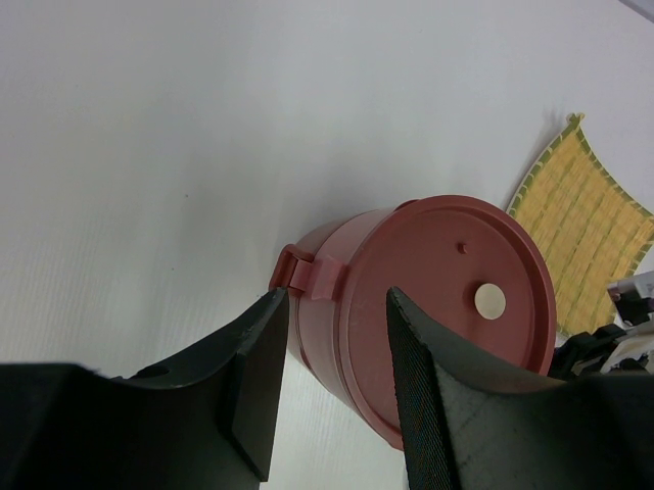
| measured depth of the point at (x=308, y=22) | 14.6 inches |
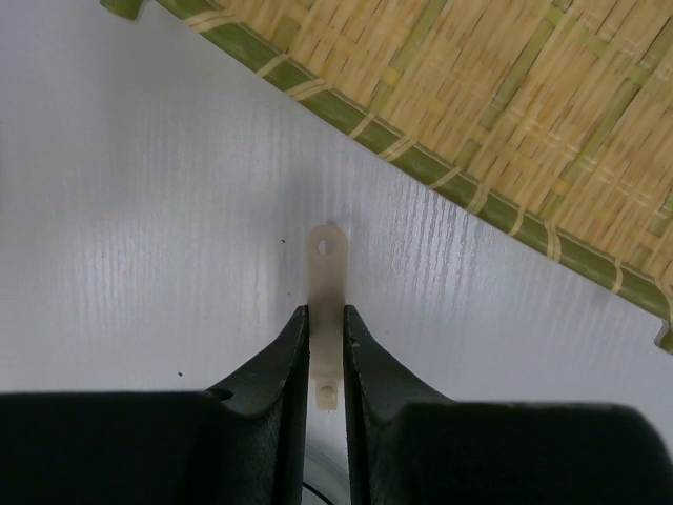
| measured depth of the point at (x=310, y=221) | 5.9 inches |
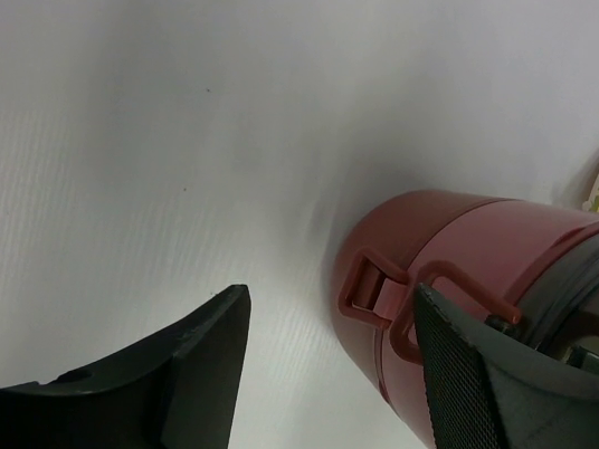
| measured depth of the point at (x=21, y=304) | 10.0 inches |
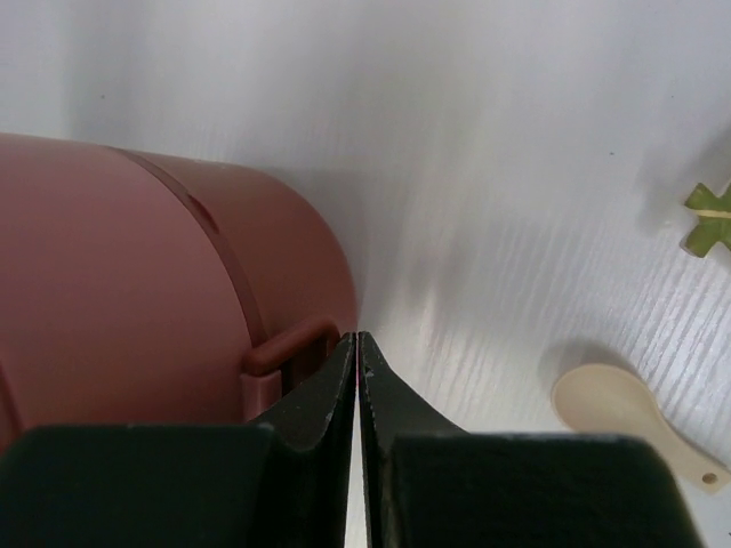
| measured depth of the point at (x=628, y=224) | 6.8 inches |
